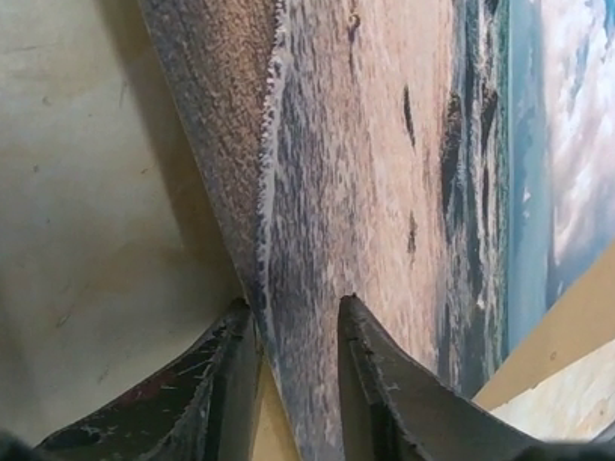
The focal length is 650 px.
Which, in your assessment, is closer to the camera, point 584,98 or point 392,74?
point 392,74

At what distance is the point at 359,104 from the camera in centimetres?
14.8

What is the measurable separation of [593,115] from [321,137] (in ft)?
0.48

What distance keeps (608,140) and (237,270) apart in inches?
7.48

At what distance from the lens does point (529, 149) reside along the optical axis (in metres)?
0.22

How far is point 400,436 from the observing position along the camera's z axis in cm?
7.2

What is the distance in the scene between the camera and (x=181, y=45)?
0.11m

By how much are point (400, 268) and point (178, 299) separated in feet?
0.24

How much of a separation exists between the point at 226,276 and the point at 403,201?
57 mm

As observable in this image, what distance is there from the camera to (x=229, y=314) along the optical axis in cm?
12.9

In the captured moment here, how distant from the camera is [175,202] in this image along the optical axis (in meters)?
0.12

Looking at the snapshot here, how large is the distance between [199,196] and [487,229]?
119mm

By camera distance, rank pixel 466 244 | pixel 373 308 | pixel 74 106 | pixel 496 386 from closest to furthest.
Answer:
pixel 74 106, pixel 373 308, pixel 466 244, pixel 496 386

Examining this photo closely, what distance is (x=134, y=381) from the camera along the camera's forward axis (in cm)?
13.1

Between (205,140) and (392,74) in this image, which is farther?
(392,74)

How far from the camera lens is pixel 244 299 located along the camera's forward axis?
0.14 metres

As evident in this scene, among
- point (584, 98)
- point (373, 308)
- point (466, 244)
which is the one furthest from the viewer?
point (584, 98)

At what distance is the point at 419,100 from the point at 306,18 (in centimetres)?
4.6

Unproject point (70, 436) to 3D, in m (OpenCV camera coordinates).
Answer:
(-0.027, 0.023, 0.075)

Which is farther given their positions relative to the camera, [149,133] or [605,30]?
[605,30]

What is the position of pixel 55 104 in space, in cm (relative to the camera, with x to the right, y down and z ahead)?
(-3.9, -1.9, 10.1)

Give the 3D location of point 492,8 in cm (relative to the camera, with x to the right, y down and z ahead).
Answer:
(4.9, -5.9, 17.3)

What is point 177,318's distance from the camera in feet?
0.43
